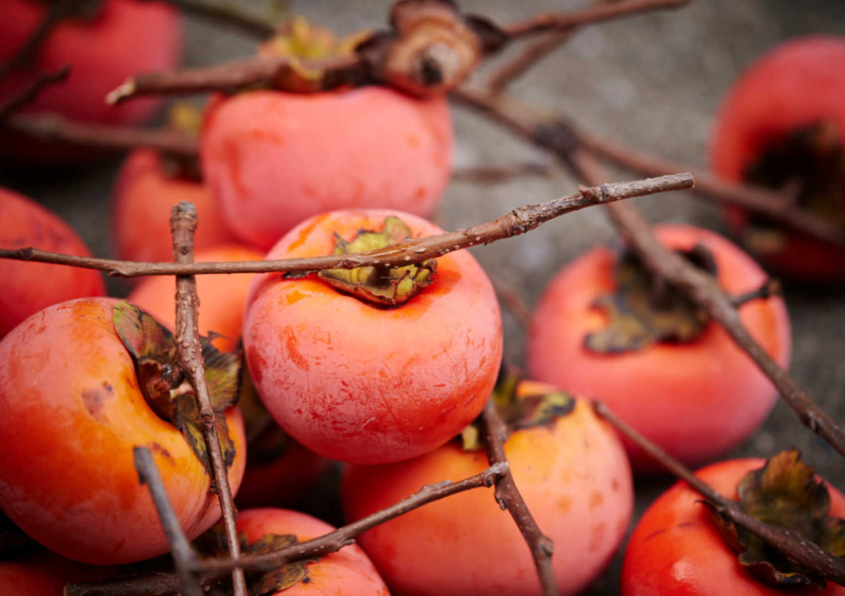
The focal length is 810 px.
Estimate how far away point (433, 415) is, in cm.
18.4
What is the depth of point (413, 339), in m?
0.179
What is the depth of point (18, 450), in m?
0.166
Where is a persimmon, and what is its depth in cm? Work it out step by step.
Pixel: (663, 372)
Endpoints: (534, 316), (775, 390)
Size in pixels = √((775 - 534)² + (390 - 316)²) = 252 px
Physical size ≈ 7.9 cm
Distance = focal length × physical size / size in pixels = 810 × 7.9 / 252 = 25.4 cm
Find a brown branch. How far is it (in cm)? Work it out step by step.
Pixel: (225, 75)
Endpoints: (106, 98), (361, 62)
Size in pixels = √((361 - 106)² + (98 - 62)²) = 258 px
Physical size ≈ 7.5 cm
Distance = focal length × physical size / size in pixels = 810 × 7.5 / 258 = 23.5 cm
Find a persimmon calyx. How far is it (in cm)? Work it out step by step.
Pixel: (174, 385)
Endpoints: (116, 303), (233, 461)
Size in pixels = √((233 - 116)² + (461 - 303)²) = 197 px
Physical size ≈ 4.5 cm
Distance = focal length × physical size / size in pixels = 810 × 4.5 / 197 = 18.5 cm
